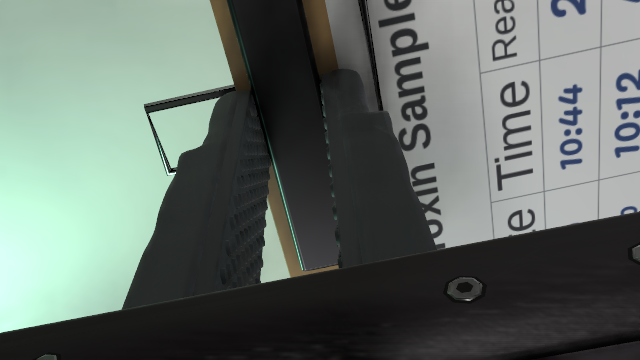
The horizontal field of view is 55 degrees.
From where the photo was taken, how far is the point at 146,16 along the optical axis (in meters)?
0.276

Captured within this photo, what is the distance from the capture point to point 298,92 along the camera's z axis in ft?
0.574

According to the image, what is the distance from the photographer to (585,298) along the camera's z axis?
6.4 centimetres

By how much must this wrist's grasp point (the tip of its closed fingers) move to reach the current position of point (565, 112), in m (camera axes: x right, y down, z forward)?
(0.084, -0.002, 0.005)

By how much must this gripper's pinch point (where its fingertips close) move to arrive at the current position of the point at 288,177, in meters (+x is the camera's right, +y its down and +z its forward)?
(-0.002, 0.018, 0.003)

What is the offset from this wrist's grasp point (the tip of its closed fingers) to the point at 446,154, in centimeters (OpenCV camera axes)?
(4.8, 1.1, 0.9)

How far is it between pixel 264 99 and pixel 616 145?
114 millimetres

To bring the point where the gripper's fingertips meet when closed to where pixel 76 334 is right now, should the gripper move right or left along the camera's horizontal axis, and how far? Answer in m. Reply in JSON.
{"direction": "left", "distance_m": 0.023}

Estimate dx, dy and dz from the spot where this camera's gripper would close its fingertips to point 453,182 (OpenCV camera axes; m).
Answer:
(0.051, 0.020, 0.014)

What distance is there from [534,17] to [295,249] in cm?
10.2

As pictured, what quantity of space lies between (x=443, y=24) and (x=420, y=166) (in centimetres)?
4.5

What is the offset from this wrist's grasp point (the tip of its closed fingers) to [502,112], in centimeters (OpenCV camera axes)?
(6.4, -0.2, 0.3)

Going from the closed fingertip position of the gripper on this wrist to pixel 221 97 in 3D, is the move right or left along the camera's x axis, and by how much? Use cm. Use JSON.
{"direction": "left", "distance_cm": 2.1}

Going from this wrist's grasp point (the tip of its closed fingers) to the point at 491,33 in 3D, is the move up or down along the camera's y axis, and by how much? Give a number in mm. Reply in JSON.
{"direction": "up", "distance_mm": 23}

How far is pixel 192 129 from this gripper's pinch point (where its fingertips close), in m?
0.196

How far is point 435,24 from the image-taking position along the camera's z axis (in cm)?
17.4

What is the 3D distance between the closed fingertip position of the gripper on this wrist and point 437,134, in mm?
45

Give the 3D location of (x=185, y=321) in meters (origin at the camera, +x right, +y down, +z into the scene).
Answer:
(-0.016, 0.017, 0.074)

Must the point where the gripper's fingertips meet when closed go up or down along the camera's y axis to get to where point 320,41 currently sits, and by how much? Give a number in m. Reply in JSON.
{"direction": "up", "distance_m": 0.021}

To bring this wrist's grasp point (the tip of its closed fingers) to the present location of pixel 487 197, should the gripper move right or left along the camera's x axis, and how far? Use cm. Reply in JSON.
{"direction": "right", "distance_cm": 6.3}
